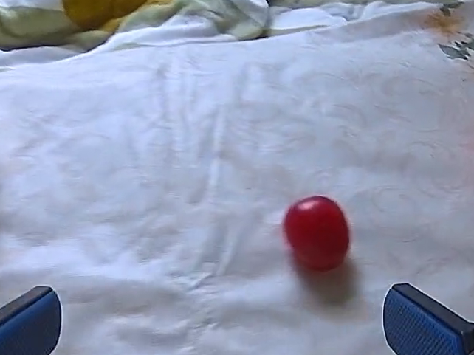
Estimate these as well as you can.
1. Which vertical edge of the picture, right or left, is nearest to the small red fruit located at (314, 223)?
right
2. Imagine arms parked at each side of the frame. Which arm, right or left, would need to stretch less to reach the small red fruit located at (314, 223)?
right
